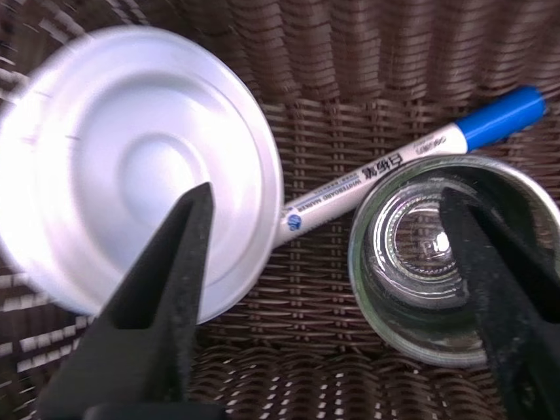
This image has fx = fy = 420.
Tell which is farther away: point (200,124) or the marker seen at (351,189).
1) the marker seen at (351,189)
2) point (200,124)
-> 1
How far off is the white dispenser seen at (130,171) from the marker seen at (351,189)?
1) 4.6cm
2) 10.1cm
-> 2
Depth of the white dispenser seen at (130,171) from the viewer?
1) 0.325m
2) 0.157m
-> 2
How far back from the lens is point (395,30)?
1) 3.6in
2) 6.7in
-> 2
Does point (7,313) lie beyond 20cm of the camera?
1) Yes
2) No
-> 2
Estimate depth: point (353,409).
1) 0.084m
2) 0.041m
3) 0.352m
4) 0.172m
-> 4
